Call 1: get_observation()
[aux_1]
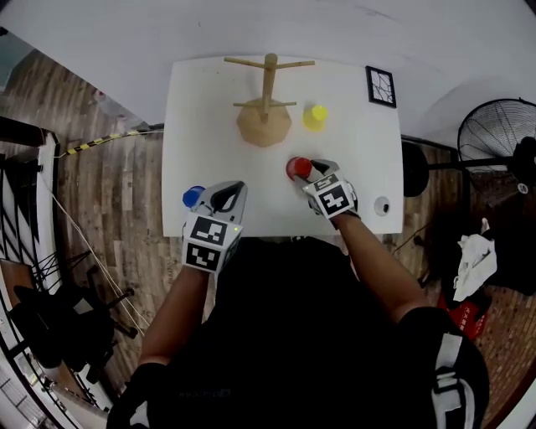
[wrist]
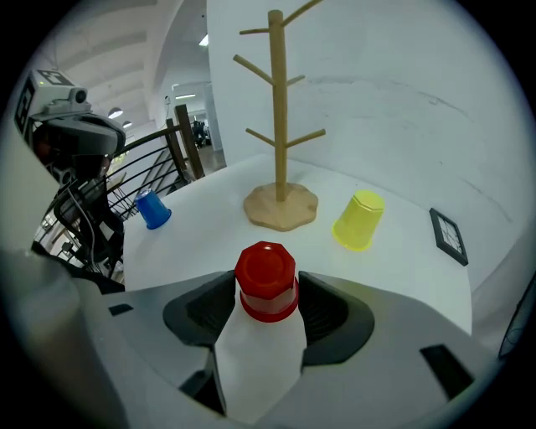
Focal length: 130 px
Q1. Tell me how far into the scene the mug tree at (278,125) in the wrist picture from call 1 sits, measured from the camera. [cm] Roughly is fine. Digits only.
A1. 17

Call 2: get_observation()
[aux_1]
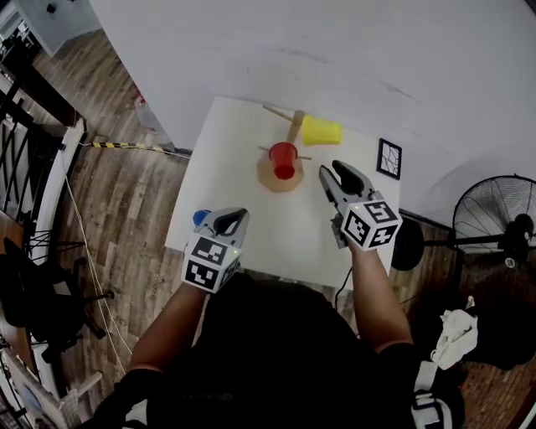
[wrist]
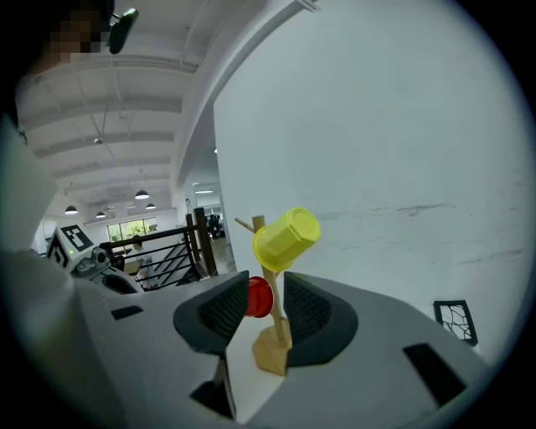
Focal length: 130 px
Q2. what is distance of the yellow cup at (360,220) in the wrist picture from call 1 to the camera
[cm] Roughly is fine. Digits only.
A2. 16

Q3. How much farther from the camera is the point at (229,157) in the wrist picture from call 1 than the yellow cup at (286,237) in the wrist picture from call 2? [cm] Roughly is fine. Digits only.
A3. 69

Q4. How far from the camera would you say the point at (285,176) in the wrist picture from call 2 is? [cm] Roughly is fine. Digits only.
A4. 49

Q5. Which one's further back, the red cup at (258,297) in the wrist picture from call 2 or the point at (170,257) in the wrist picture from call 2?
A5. point at (170,257) in the wrist picture from call 2

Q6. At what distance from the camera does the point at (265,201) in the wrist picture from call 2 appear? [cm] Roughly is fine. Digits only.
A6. 59

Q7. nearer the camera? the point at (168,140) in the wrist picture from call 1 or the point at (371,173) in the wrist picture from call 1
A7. point at (371,173) in the wrist picture from call 1

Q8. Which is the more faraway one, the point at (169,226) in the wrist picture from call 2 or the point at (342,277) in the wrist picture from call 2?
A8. point at (169,226) in the wrist picture from call 2

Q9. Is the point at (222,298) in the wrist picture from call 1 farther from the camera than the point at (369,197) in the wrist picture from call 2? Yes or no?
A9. no

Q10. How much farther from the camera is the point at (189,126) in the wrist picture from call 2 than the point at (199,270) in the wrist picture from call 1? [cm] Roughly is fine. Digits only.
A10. 123

